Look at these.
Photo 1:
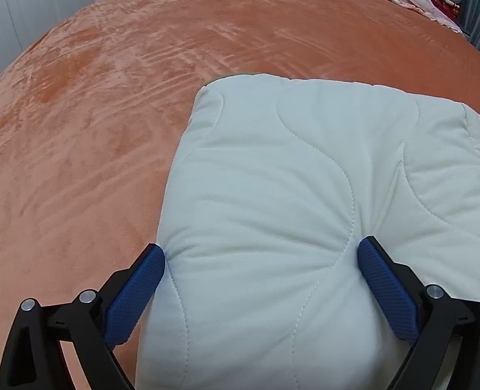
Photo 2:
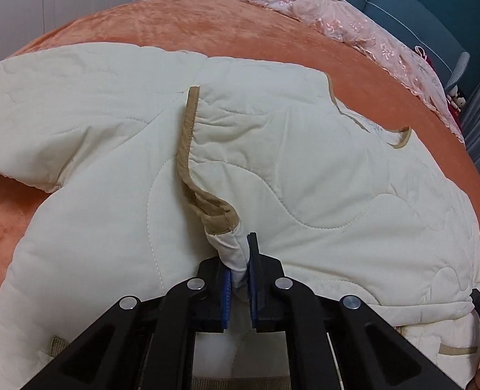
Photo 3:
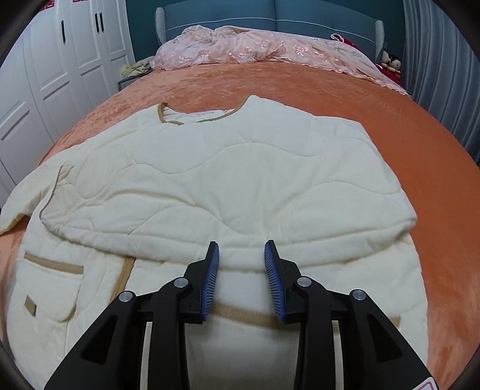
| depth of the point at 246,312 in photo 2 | 3.7 inches. |
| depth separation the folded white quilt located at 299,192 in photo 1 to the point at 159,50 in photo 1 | 7.5 inches. |
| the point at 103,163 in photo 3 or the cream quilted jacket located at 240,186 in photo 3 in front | The cream quilted jacket located at 240,186 in photo 3. |
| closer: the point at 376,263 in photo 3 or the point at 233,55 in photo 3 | The point at 376,263 in photo 3. |
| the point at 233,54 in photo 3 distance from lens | 31.0 inches. |
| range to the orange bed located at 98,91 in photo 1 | 10.4 inches. |
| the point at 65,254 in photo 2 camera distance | 2.9 inches. |
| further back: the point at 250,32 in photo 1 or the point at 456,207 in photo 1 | The point at 250,32 in photo 1. |
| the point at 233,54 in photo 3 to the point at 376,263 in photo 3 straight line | 43.6 inches. |
